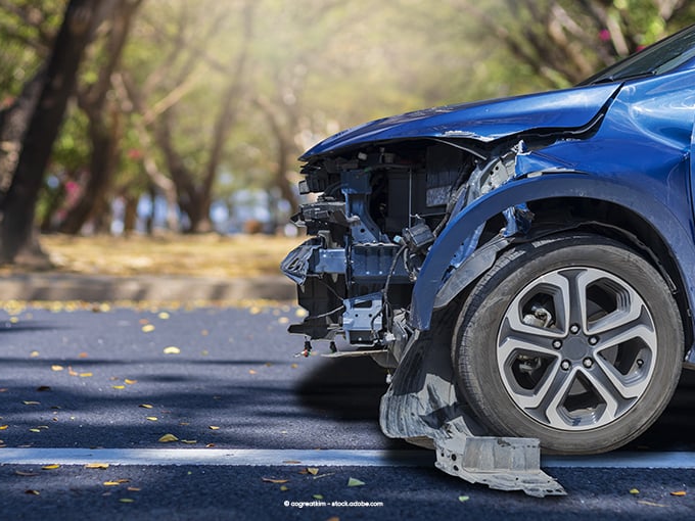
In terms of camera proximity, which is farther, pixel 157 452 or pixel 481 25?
pixel 481 25

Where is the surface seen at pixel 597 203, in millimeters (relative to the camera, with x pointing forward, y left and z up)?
(4193, -1020, 232)

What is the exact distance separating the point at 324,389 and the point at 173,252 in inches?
407

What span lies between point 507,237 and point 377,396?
5.95 ft

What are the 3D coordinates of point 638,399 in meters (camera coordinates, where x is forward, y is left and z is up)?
(4.00, -1.13, -0.54)

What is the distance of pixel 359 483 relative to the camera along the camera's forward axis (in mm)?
3667

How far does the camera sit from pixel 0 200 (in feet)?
44.4

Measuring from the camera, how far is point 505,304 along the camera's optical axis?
3.96m

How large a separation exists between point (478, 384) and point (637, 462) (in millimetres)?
714

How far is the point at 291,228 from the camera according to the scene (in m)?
74.6

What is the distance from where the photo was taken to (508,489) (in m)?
3.58

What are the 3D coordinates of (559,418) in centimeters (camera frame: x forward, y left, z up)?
(398, -82, -61)

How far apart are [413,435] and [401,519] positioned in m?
0.71

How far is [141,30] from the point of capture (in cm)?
2446

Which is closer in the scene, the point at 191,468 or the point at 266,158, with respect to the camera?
the point at 191,468

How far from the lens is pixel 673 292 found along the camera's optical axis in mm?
4102

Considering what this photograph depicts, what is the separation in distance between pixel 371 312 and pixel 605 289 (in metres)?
1.01

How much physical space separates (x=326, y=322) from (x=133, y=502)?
1787 mm

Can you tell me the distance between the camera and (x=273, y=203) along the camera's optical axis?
232 feet

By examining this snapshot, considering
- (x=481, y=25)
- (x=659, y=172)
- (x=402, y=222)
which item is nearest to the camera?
(x=659, y=172)

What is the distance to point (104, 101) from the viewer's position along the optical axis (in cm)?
2311

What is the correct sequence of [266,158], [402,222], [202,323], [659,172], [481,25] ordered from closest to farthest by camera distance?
[659,172]
[402,222]
[202,323]
[481,25]
[266,158]

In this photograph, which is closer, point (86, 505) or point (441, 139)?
point (86, 505)
